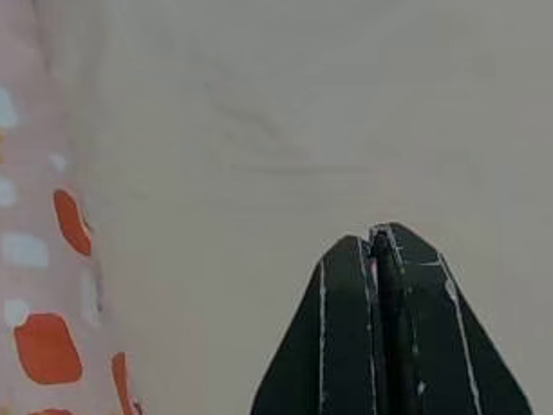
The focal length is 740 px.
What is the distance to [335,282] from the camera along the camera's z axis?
93mm

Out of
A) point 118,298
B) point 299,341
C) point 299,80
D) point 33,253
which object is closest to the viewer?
point 299,341

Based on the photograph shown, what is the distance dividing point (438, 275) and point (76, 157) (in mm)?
450

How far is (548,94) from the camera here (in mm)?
498

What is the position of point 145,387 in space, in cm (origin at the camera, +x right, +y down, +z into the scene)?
(-6.7, 9.2, 39.9)

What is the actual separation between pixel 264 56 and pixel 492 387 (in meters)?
0.492

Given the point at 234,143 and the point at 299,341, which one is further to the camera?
the point at 234,143

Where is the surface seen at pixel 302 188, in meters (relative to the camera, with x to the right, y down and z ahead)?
(0.017, -0.013, 0.478)

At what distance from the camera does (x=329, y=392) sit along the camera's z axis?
0.250 feet

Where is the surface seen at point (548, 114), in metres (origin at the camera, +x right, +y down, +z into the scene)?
(0.184, -0.063, 0.488)

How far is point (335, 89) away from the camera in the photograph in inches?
20.60

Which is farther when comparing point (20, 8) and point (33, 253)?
point (20, 8)

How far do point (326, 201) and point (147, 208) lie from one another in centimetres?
11.4

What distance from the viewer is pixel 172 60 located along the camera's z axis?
555 mm

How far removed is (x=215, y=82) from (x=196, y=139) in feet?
0.177

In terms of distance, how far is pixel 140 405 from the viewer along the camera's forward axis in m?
0.390

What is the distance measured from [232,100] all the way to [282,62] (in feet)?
0.165

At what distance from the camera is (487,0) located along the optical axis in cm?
56.4

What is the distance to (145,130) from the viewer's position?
0.518 m

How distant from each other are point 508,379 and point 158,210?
41.6 cm

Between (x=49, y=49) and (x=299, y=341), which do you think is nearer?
(x=299, y=341)

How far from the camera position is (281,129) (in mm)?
507

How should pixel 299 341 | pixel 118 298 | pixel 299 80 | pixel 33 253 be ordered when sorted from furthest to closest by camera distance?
pixel 299 80
pixel 118 298
pixel 33 253
pixel 299 341
